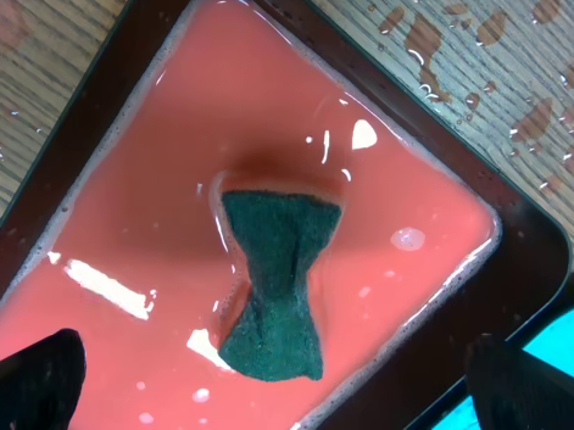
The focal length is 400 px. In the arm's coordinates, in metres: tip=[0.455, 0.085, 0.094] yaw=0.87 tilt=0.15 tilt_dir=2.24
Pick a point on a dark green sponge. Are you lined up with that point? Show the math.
Dark green sponge: pixel (274, 284)
Going straight down, the gripper lands at: (269, 243)
Offset right in the picture ≈ 0.003 m
Offset up in the picture ≈ -0.019 m
Picture right, in the arm's axes = (cos(yaw), sin(yaw)) = (cos(0.87), sin(0.87)) = (0.645, 0.764)
Picture up, in the arm's axes = (-sin(yaw), cos(yaw)) = (-0.764, 0.645)
Move = offset right * picture right + offset up * picture up = 0.003 * (0.645, 0.764) + (-0.019) * (-0.764, 0.645) = (0.016, -0.010) m
Target = tip + move = (0.455, 0.085) + (0.016, -0.010) = (0.471, 0.075) m
Distance to move = sqrt(0.016^2 + (-0.010)^2) = 0.019 m
Lined up (within 0.02 m)? 0.019 < 0.02, so yes
